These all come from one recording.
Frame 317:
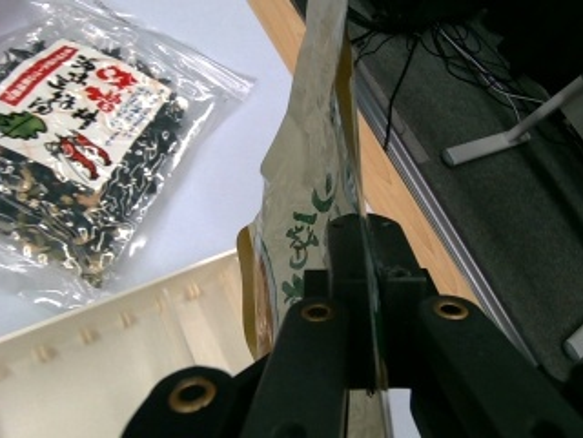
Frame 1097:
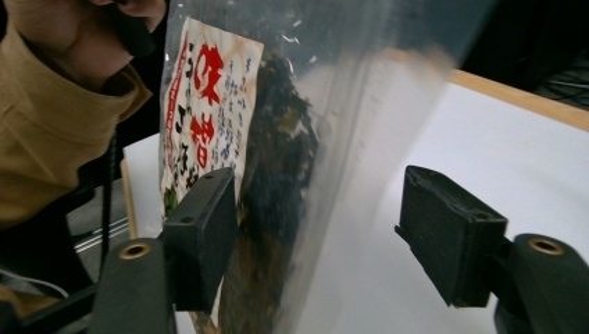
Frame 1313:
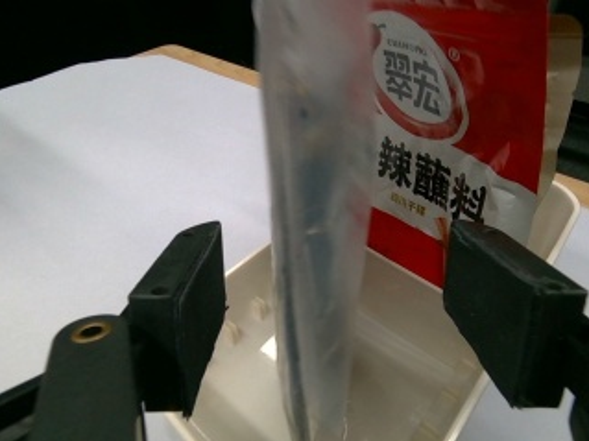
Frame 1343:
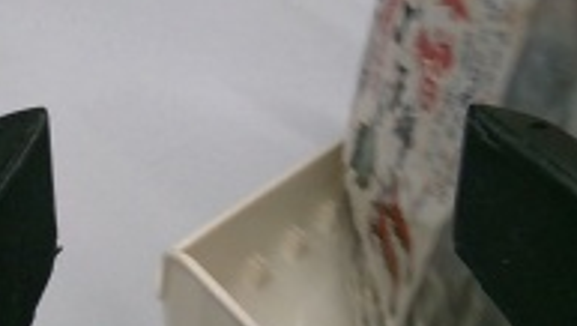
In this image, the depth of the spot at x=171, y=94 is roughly 38.6 centimetres.
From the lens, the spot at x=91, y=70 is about 39.2 centimetres away.
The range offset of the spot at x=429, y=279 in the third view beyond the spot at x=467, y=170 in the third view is 4.9 centimetres.
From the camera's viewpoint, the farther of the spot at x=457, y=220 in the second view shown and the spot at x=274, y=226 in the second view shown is the spot at x=274, y=226 in the second view shown.
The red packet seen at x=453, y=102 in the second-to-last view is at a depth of 17.7 centimetres.
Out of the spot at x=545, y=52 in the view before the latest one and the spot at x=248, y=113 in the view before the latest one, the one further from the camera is the spot at x=248, y=113 in the view before the latest one.
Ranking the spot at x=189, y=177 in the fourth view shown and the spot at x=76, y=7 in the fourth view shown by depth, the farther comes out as the spot at x=76, y=7 in the fourth view shown.
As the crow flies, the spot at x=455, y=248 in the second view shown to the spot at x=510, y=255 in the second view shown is 1.1 centimetres.
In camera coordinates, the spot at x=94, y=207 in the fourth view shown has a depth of 31.4 centimetres.
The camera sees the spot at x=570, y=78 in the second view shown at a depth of 157.5 centimetres.
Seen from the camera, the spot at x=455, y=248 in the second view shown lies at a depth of 7.4 centimetres.
